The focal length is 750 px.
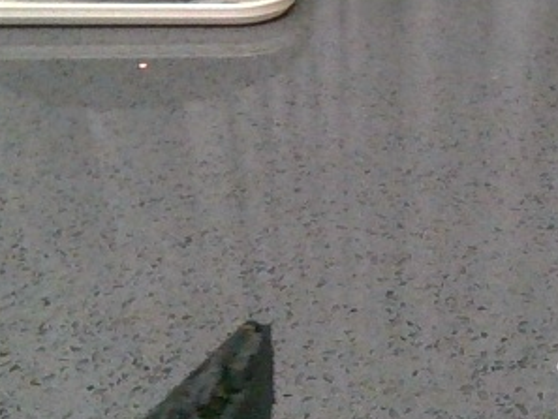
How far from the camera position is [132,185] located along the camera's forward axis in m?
0.297

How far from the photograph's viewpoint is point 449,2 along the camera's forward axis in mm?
466

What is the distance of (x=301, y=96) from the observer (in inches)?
14.04

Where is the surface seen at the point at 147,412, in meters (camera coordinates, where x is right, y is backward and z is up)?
(-0.013, -0.080, -0.021)

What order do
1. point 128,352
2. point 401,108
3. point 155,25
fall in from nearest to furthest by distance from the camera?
1. point 128,352
2. point 401,108
3. point 155,25

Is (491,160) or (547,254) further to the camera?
(491,160)

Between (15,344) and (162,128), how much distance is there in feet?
0.448

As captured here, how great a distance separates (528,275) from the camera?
0.748ft

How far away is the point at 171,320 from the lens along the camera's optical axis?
22.8cm

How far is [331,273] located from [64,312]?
0.080 meters

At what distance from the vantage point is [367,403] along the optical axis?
19.2cm

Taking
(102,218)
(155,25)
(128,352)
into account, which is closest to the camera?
(128,352)

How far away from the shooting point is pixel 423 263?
0.781 feet

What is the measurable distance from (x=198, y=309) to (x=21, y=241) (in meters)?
0.077

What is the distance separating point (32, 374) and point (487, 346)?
0.404 feet

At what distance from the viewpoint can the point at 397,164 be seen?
0.295 m

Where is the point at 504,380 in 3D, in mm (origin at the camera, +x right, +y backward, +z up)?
(59, -192, -45)

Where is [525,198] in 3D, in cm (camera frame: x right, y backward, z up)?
(9.0, -26.5, 0.4)

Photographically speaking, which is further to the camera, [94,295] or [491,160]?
[491,160]

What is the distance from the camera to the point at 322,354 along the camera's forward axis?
0.683 ft

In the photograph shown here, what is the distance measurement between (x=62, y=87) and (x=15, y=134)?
51 mm

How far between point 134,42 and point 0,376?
260mm
